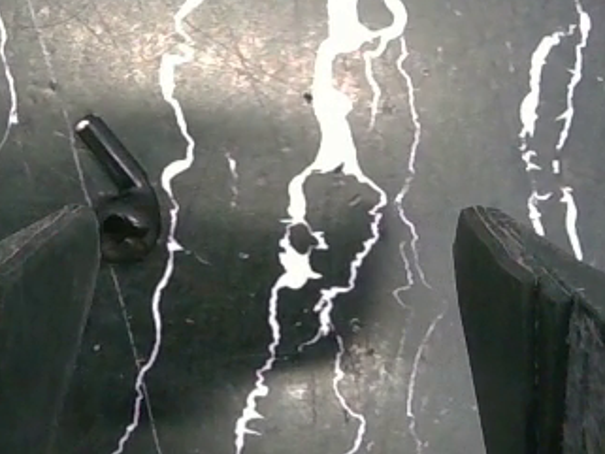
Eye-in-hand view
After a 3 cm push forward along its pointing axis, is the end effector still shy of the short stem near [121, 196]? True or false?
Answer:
false
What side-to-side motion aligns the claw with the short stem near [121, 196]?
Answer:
The lateral offset of the short stem near [121, 196] from the gripper fingertips is 3.5 cm left.
